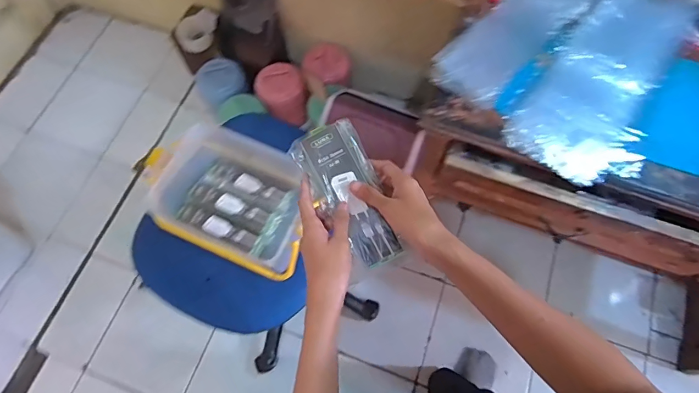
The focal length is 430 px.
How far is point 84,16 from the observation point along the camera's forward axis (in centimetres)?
162.1

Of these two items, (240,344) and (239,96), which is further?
(239,96)

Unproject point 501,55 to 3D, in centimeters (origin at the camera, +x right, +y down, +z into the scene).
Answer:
(22.9, -21.2, 64.5)

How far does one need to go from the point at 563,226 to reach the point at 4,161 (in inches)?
64.87

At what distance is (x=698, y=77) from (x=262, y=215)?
72.8 cm

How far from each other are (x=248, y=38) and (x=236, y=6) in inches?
3.86

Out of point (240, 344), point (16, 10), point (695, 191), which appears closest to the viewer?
point (695, 191)

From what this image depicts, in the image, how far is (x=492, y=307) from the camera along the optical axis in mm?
402

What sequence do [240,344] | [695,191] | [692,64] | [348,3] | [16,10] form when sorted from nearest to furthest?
[695,191]
[692,64]
[240,344]
[348,3]
[16,10]

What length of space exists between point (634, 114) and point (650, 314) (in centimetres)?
93.6

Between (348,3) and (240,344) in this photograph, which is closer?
(240,344)

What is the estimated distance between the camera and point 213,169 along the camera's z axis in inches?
33.73

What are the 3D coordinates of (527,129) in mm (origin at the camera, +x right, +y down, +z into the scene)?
(245, -92, 594)

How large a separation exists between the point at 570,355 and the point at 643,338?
3.628 feet

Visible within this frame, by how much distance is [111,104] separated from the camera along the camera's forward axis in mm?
1515

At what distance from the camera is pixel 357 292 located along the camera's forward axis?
1.23 m

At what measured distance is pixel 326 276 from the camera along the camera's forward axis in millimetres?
419

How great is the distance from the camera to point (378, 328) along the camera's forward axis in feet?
4.00

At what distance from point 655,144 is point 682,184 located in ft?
0.21

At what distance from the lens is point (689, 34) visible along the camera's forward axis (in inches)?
25.45

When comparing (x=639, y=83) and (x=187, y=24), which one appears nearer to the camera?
(x=639, y=83)

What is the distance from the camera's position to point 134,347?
112.9 centimetres

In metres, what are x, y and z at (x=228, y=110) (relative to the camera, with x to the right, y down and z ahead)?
(-0.370, -0.263, 1.318)
